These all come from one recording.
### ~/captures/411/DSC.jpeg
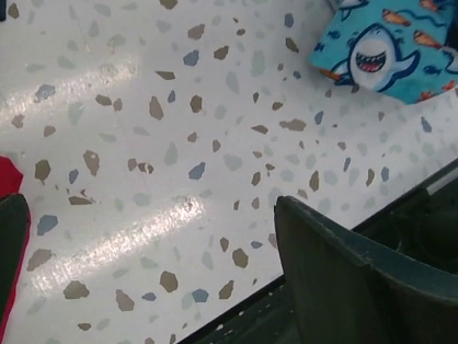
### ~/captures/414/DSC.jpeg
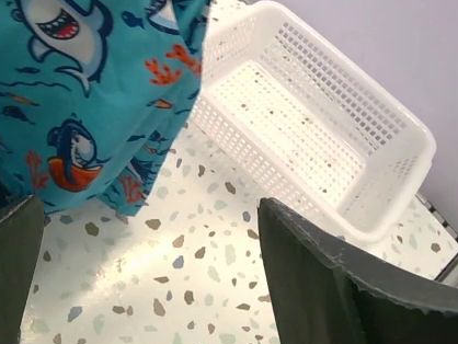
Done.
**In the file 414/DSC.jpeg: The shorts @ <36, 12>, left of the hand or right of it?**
left

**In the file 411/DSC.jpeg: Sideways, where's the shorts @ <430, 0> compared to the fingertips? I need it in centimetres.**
right: 21.7

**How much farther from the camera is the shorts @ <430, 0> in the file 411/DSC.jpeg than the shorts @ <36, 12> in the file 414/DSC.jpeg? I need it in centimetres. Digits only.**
12.3

